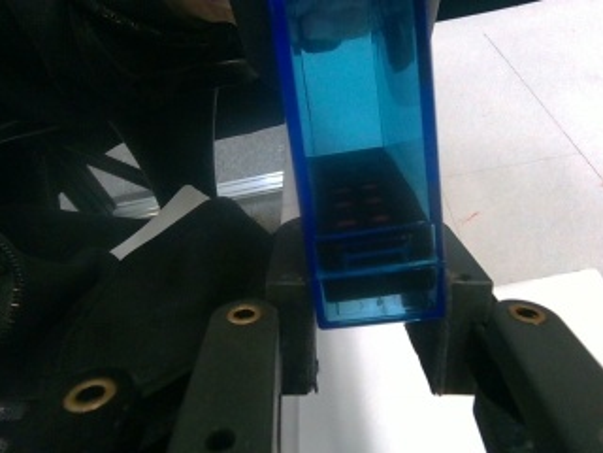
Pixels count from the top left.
Looking at the spot at pixel (415, 78) and the spot at pixel (210, 46), the camera sits closer to the spot at pixel (415, 78).
Out of the smaller white paper at pixel (573, 312) and the spot at pixel (40, 29), closest to the camera is the smaller white paper at pixel (573, 312).
In camera coordinates, the spot at pixel (83, 274) has a depth of 29.7 centimeters.
Measured from the camera, the spot at pixel (413, 102) is 6.8 centimeters away.
